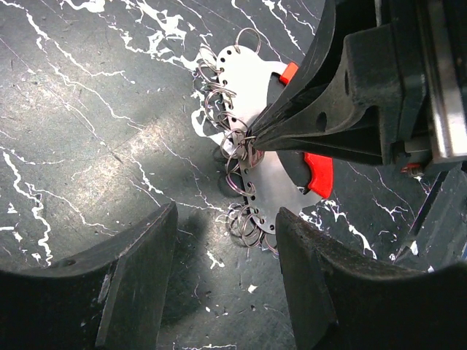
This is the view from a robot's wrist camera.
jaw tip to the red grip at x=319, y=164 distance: 4.7 inches.
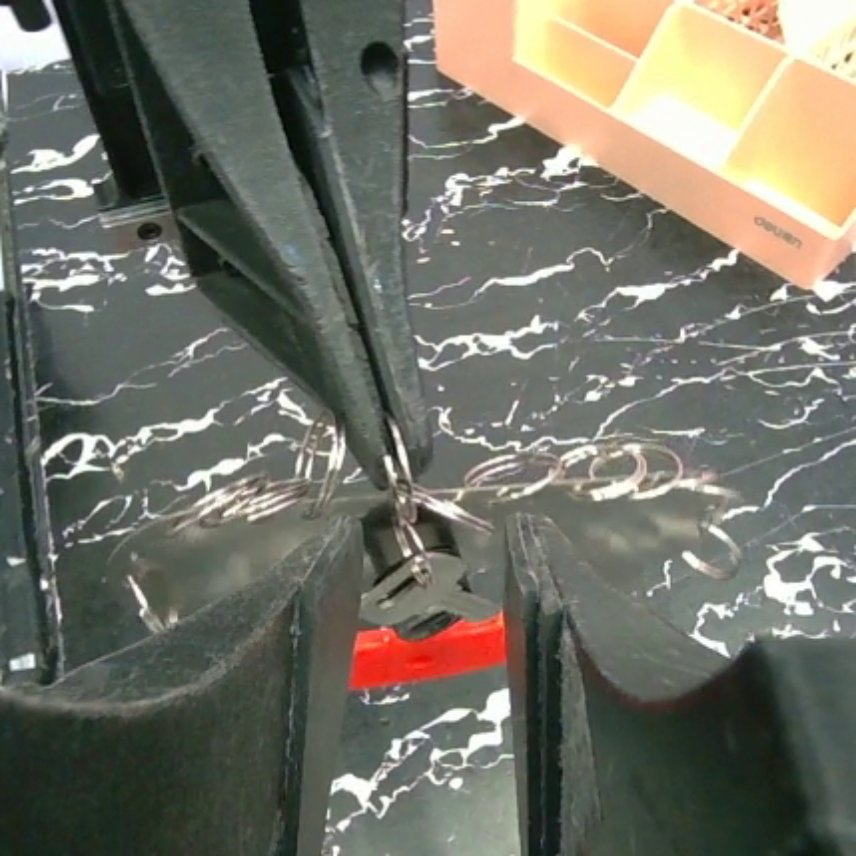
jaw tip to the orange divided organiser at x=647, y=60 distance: 16.9 inches.
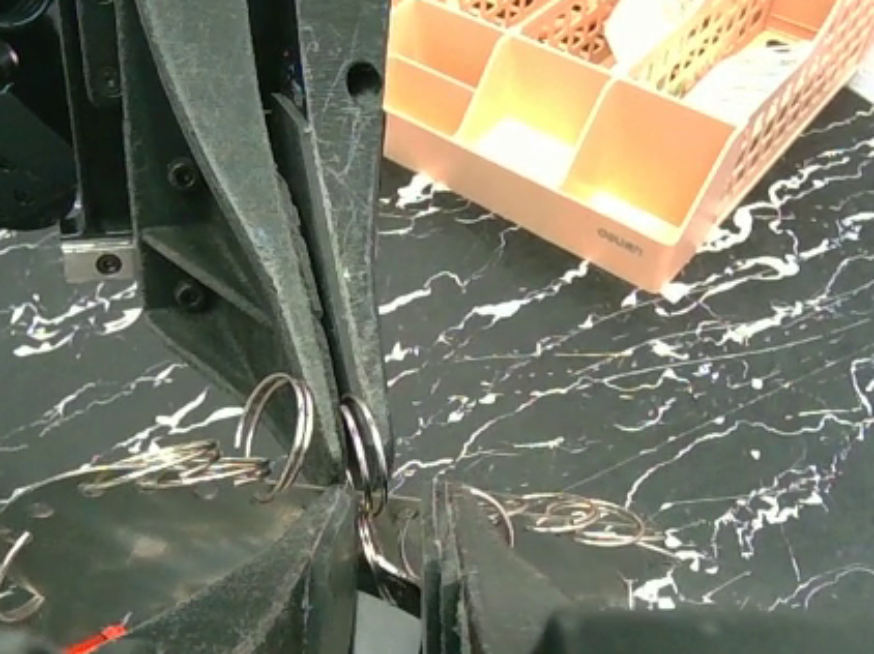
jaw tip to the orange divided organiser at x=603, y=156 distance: 16.5 inches.
